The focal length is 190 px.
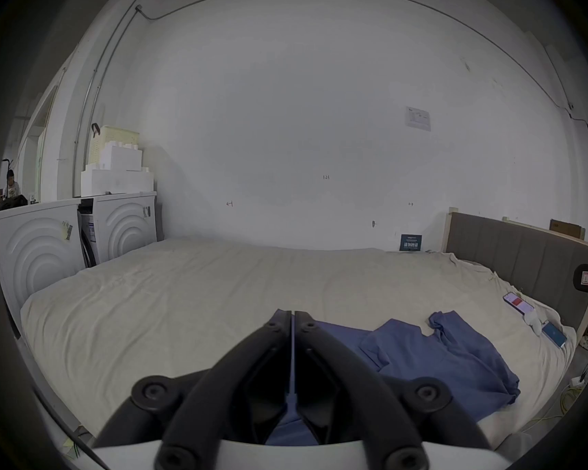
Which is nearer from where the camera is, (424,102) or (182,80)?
(424,102)

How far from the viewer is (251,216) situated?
4.203 feet

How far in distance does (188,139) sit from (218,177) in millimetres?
422

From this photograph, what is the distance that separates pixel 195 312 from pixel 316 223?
3.050 ft

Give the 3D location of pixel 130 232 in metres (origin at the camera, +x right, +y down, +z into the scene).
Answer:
(-1.054, -0.004, 0.962)

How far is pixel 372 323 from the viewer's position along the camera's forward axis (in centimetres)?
47.9

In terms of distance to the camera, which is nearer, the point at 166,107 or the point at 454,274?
the point at 454,274

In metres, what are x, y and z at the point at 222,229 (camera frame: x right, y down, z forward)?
(-0.509, -0.038, 1.318)

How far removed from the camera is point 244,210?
1278mm

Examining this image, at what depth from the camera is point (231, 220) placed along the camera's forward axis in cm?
129.9

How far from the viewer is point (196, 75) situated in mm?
1085

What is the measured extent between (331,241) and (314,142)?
2.166 ft

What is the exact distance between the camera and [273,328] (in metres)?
0.089

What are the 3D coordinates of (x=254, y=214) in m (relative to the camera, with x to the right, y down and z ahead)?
(-0.265, -0.136, 1.278)

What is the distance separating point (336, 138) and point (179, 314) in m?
1.242

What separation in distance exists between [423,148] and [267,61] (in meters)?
1.301

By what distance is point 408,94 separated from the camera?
3.284 feet

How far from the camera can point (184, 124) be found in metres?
1.185

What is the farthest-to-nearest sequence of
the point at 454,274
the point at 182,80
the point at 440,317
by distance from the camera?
1. the point at 182,80
2. the point at 454,274
3. the point at 440,317

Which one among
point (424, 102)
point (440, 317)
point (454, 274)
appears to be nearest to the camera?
point (440, 317)

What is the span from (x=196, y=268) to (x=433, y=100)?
1.901m

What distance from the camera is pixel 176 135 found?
1208 millimetres

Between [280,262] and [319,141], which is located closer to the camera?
[280,262]
